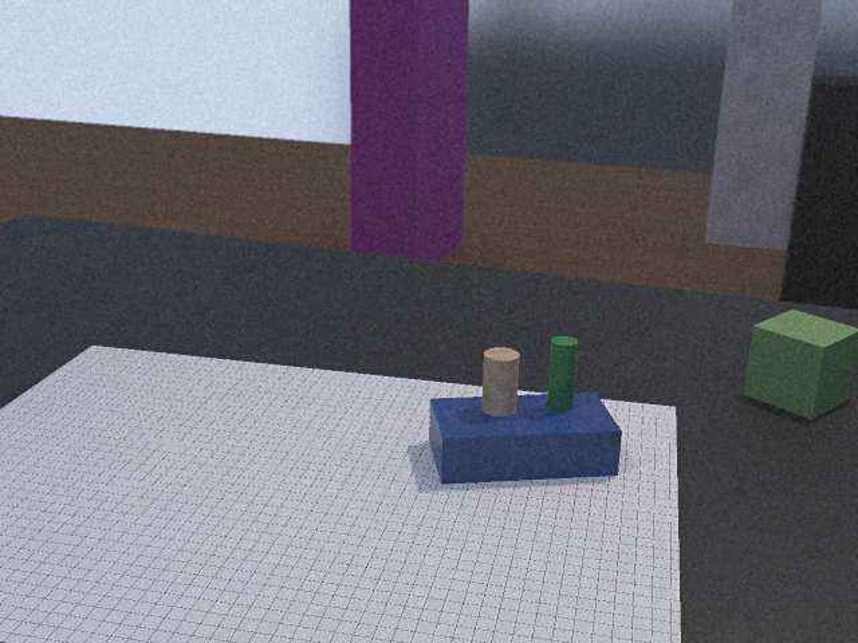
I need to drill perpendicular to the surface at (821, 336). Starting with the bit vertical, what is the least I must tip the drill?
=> 0°
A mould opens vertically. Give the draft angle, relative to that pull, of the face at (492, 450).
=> 0°
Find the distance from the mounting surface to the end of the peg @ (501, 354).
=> 35 mm
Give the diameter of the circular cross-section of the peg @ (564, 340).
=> 15 mm
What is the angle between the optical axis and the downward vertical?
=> 70°
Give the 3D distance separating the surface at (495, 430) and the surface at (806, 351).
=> 222 mm
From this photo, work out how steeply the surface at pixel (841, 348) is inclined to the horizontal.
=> 89°
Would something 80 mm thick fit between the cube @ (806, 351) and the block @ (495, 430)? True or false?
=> True
